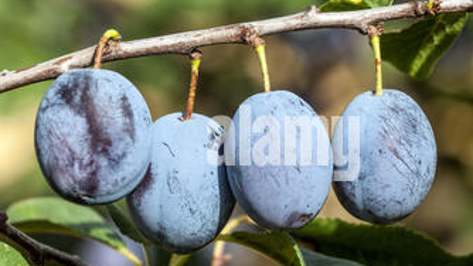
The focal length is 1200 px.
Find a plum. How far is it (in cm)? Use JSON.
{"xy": [183, 186], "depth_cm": 32.1}
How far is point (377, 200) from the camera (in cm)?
32.4
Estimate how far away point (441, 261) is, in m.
0.410
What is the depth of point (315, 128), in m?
0.315
